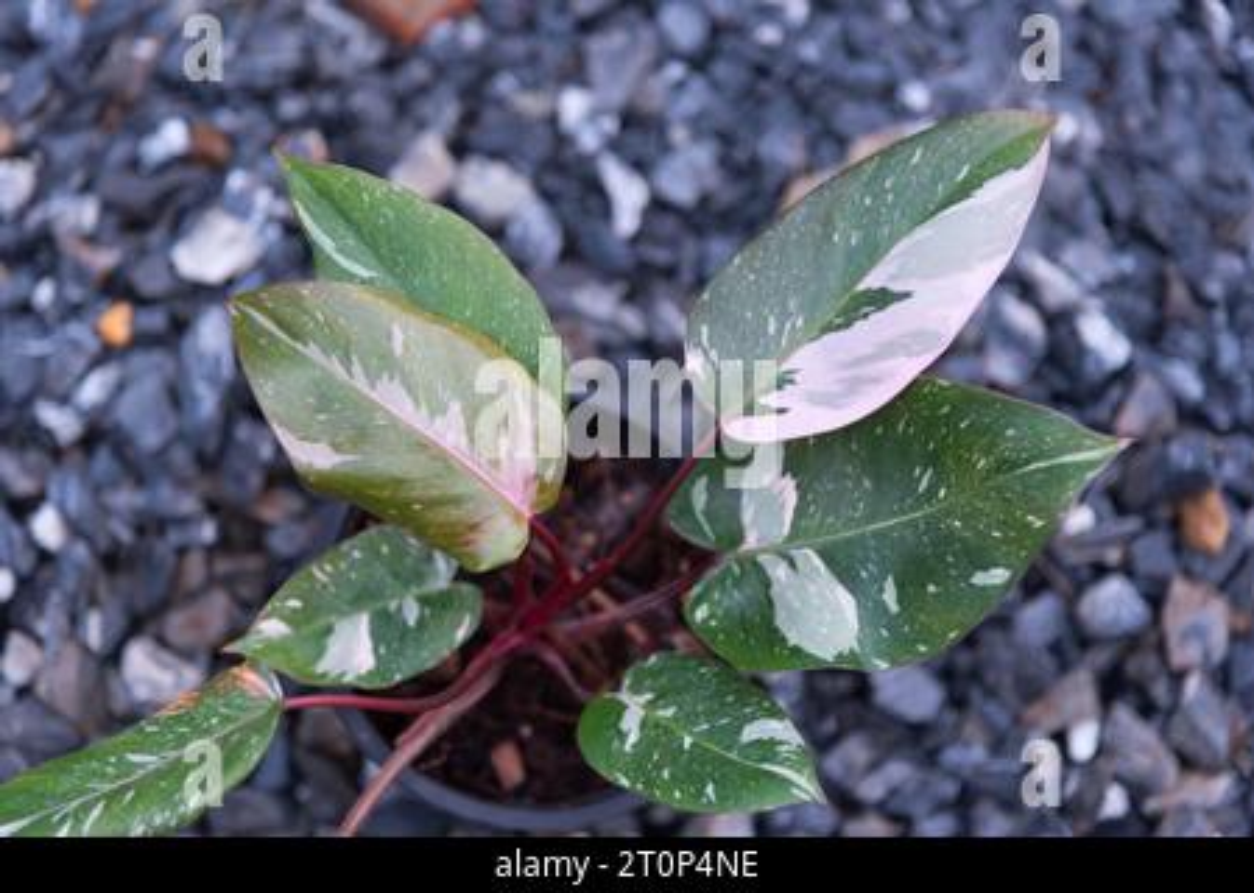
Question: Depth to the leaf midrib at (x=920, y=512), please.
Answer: about 21.3 inches

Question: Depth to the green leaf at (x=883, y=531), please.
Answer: about 21.6 inches

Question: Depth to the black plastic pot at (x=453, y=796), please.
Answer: about 25.1 inches

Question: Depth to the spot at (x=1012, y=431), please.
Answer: about 20.7 inches

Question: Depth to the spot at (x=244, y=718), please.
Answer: about 21.5 inches

